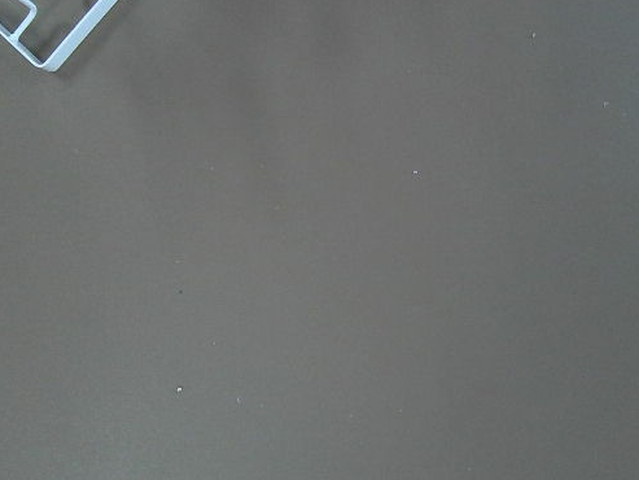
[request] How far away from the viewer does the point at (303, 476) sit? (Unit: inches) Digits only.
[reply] 15.1
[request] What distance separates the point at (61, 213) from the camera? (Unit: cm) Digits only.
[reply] 38.2
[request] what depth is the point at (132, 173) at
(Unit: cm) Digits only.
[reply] 37.7
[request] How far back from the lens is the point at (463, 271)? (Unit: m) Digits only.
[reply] 0.368
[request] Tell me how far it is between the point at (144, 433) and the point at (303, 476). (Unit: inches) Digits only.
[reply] 4.1
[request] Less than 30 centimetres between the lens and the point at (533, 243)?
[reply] no
